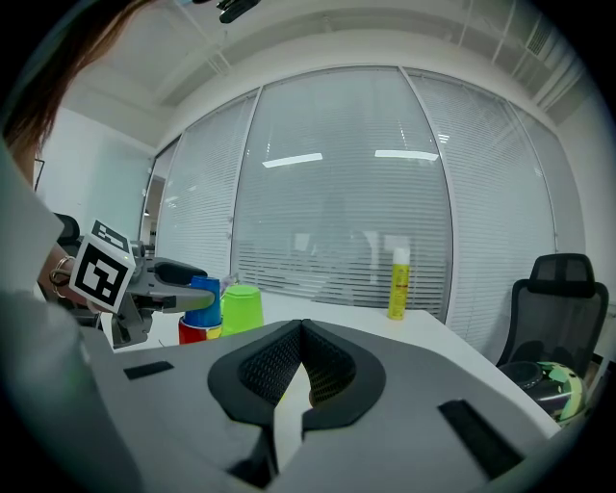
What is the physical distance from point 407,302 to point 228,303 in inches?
25.12

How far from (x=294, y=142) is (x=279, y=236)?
517mm

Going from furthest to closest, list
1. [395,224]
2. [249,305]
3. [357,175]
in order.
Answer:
[357,175]
[395,224]
[249,305]

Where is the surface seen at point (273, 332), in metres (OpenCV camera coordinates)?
(-0.020, 0.053, 0.082)

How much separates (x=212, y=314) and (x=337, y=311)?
0.421 metres

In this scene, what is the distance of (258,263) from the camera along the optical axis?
71.0 cm

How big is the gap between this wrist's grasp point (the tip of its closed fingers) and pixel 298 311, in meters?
0.420

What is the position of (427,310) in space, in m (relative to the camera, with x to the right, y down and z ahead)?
(0.509, 0.267, 0.476)

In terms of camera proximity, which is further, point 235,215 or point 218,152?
point 218,152

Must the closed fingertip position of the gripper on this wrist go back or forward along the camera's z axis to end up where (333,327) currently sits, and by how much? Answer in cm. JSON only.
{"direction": "back", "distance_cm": 1.9}

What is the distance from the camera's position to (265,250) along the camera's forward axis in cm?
70.2

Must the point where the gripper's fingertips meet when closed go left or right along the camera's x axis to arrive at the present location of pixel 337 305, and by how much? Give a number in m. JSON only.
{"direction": "right", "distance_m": 0.132}

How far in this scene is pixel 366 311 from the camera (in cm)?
49.6

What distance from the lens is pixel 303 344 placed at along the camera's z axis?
0.303 feet

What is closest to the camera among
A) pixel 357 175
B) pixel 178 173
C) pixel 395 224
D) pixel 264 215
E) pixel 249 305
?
pixel 249 305

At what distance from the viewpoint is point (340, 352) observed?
0.062 meters

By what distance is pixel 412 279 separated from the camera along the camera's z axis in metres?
0.508

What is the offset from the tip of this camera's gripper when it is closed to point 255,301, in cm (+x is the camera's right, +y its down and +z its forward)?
(-5.8, 1.8, 6.8)

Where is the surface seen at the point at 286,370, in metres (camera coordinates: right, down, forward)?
(-0.012, 0.078, 0.075)

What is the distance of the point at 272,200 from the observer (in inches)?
27.72

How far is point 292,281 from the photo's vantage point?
656mm

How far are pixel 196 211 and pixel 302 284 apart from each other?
2.959 feet

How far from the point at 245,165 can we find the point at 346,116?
0.640 meters

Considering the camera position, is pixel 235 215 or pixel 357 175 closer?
pixel 357 175

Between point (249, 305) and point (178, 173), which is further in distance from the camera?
point (178, 173)

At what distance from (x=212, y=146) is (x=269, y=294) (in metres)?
1.187

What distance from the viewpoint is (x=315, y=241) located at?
0.634 m
